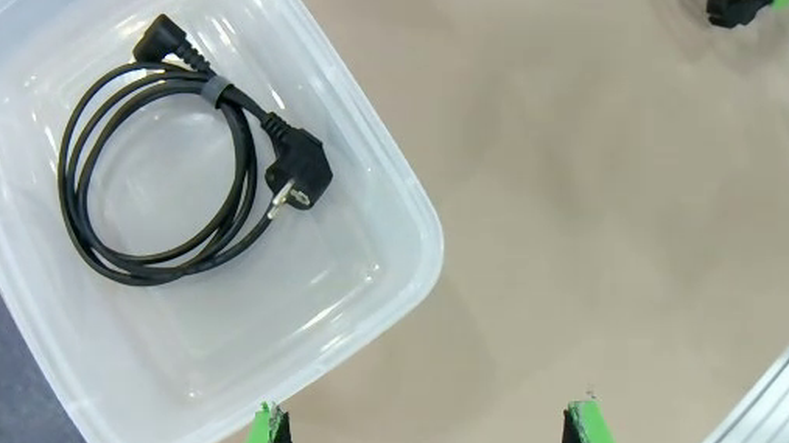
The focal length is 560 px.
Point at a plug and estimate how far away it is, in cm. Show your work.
Location: (299, 176)
Opposite edges: (296, 128), (300, 209)
Size in the image = √((300 - 296)² + (209 - 128)²) = 81 px
Physical size ≈ 5.1 cm
Distance from the camera = focal length · physical size / size in the image = 560 · 5.1 / 81 = 35.3 cm
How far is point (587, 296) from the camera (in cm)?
40.0
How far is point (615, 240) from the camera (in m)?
0.41
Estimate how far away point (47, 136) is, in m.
0.34
